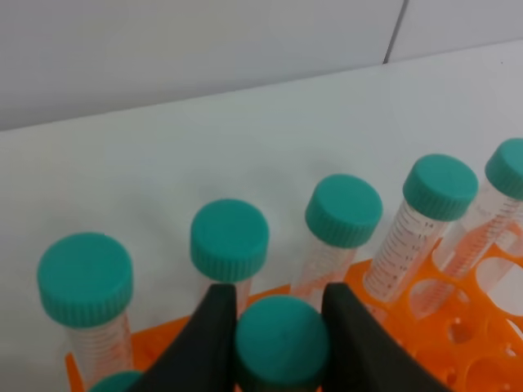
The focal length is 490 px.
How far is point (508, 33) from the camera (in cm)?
50.6
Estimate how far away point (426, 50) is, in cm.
46.5
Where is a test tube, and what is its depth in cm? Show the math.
Location: (282, 341)
Opposite edges: (234, 343), (329, 343)
Size in the image = 329 - 234 = 95 px
Physical size ≈ 2.0 cm
Depth = focal length * physical size / size in the image = 490 * 2.0 / 95 = 10.3 cm
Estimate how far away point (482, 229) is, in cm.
18.7
